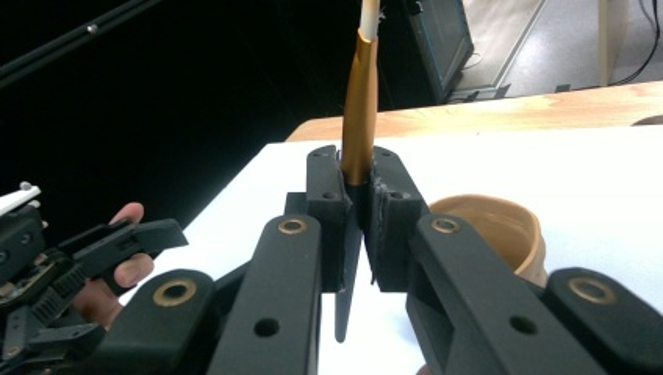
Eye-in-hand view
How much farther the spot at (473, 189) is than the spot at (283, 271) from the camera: 268 mm.
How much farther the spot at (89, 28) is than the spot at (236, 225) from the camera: 448 mm.
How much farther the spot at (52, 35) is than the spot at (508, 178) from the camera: 563 mm.
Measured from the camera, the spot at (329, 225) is 82 mm away.
